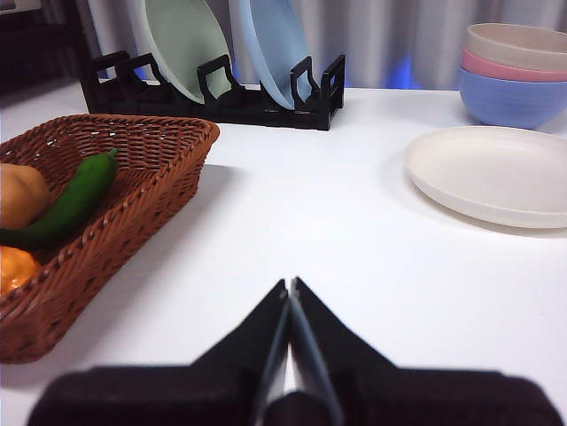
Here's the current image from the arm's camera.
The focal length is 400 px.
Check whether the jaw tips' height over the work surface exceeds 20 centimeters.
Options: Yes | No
No

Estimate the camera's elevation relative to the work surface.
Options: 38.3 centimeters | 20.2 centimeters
20.2 centimeters

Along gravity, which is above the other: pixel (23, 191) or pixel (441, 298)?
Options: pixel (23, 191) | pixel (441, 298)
pixel (23, 191)

